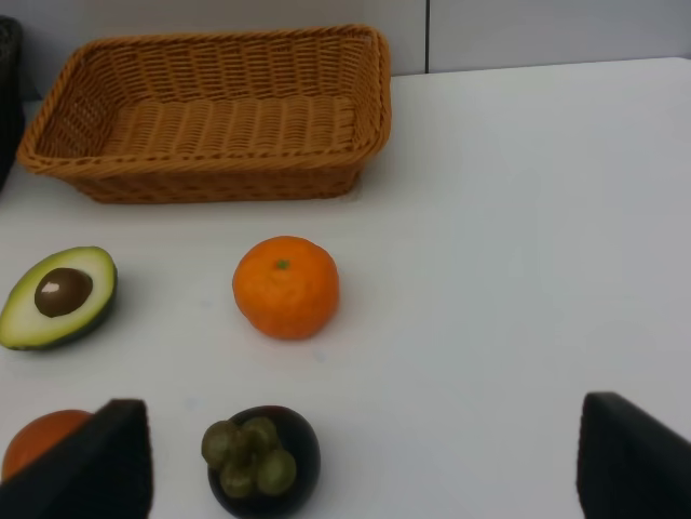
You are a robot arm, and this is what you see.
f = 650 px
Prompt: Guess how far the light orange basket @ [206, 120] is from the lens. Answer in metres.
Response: Estimated at 0.656 m.

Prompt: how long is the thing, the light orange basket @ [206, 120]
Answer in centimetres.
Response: 31.2 cm end to end.

